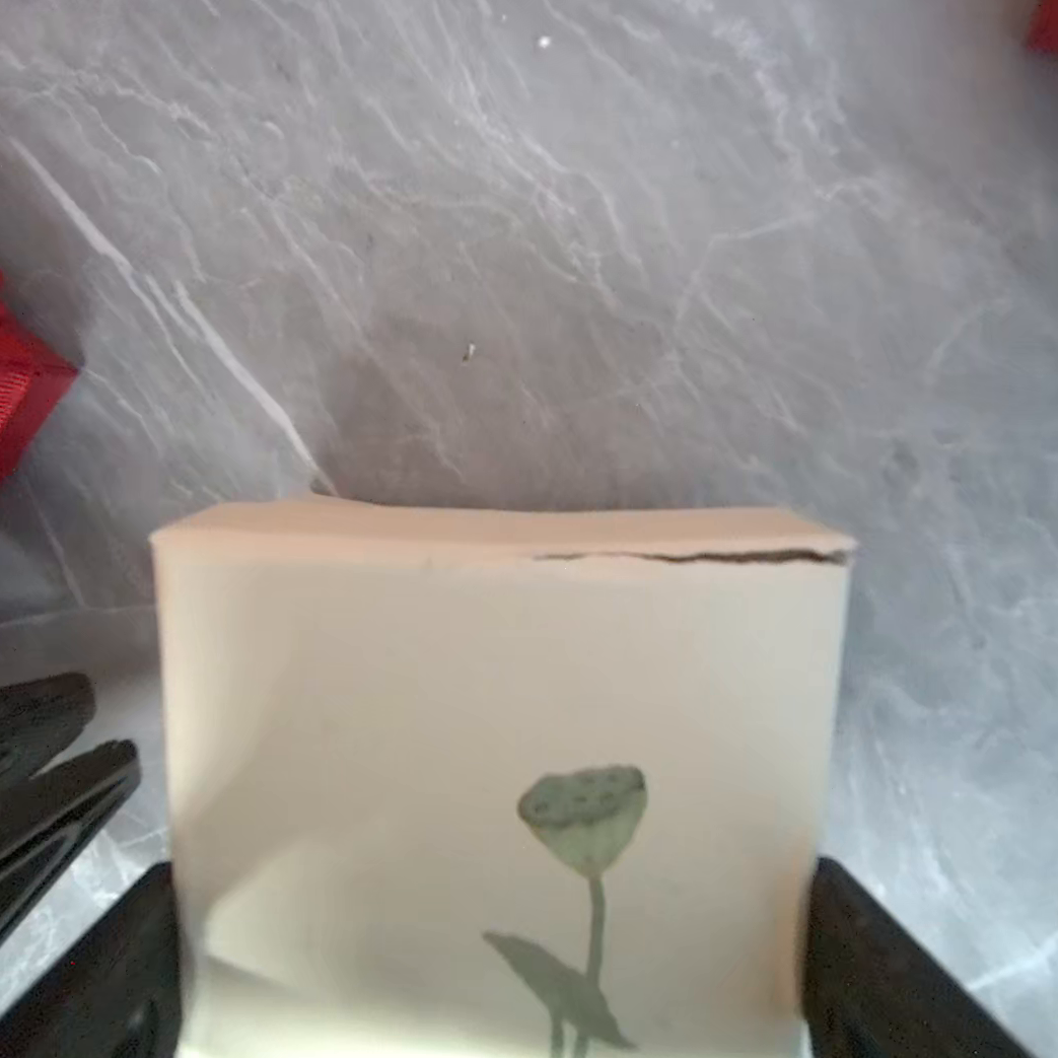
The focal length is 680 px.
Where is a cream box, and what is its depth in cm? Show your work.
Position in the image: (491, 715)
Opposite edges: (169, 815), (822, 815)
Span in pixels = 822 - 169 = 653 px
Real span ~ 8.4 cm
Distance = focal length * real span / span in pixels = 680 * 8.4 / 653 = 8.7 cm
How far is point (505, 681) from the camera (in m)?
0.086
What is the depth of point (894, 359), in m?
0.125
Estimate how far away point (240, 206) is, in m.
0.131
